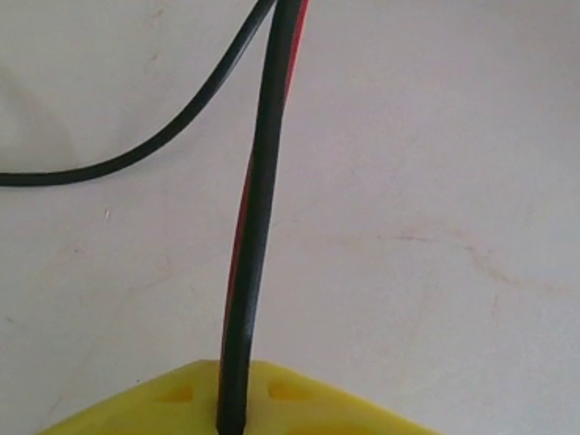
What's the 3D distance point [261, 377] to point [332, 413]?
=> 1.3 centimeters.
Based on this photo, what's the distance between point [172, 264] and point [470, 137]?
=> 8.8 centimeters.
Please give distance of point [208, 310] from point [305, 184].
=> 4.0 centimeters.
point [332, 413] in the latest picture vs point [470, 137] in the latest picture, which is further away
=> Point [470, 137] in the latest picture.
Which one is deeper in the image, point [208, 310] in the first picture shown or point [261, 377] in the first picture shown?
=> Point [208, 310] in the first picture shown.
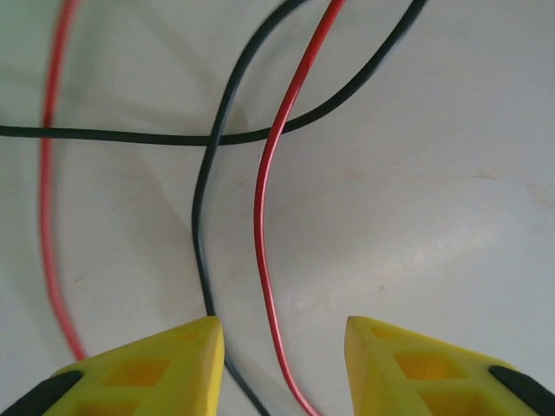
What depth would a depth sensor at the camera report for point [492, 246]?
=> 12.2 centimeters.
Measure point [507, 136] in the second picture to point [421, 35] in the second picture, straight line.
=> 4.4 centimeters.
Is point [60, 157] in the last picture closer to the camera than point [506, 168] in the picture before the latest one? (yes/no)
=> Yes.
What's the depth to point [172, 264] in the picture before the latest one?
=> 14.4 centimeters.
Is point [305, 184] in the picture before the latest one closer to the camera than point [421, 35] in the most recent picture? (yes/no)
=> No.
